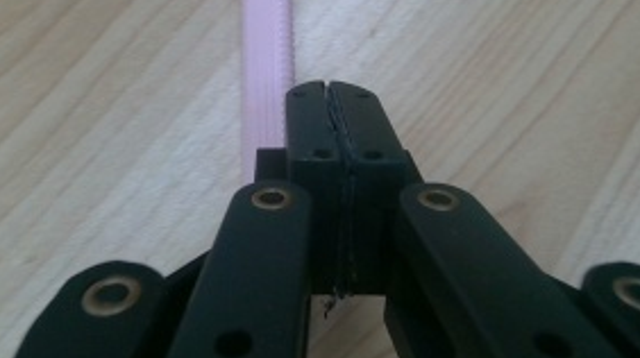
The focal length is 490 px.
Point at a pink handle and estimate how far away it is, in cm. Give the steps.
Position in the image: (266, 19)
Edges: (243, 21), (291, 21)
Span in the image = 291 - 243 = 48 px
Real span ≈ 1.2 cm
Depth = focal length × real span / span in the image = 490 × 1.2 / 48 = 12.2 cm
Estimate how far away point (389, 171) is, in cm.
8.2
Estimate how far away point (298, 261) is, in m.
0.063
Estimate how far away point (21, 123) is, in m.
0.118
